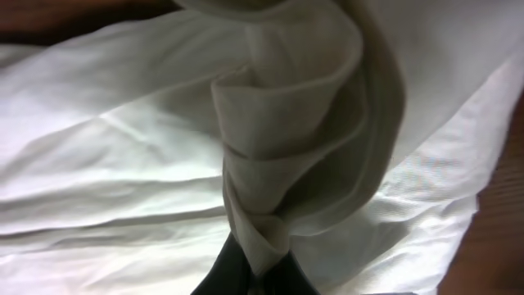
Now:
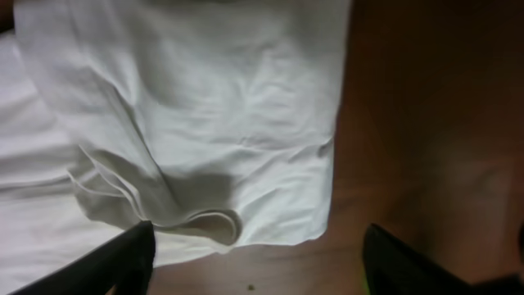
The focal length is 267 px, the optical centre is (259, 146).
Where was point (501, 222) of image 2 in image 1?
out of view
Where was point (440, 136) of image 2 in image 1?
out of view
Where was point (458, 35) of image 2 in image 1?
out of view
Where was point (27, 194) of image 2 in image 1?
[62, 242]
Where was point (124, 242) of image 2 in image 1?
on the gripper
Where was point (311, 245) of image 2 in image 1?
out of view
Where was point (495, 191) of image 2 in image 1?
out of view
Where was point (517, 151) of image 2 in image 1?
out of view
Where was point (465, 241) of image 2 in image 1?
out of view
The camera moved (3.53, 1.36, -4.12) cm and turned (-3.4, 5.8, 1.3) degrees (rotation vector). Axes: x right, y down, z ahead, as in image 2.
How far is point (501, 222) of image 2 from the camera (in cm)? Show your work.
In image 1: out of view, so can't triangulate
Depth: about 30.4 cm
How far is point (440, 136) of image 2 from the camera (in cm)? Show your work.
In image 1: out of view, so can't triangulate
Depth: about 23.1 cm
